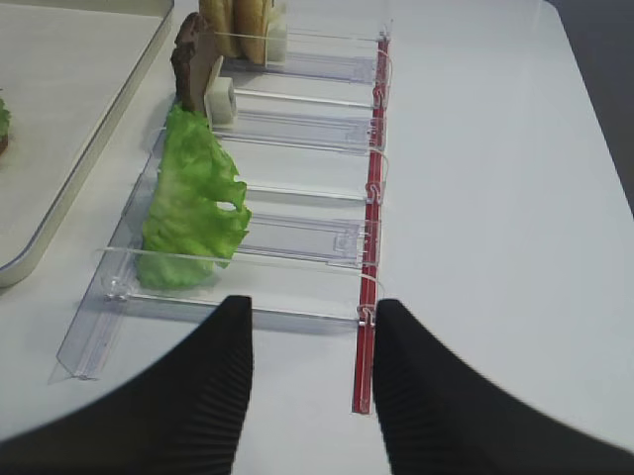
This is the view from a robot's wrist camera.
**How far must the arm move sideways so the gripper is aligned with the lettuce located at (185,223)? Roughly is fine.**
8 cm to the left.

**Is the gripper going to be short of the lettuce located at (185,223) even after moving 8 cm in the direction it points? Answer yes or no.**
yes

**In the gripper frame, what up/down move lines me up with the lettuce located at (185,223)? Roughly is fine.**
4 cm down.

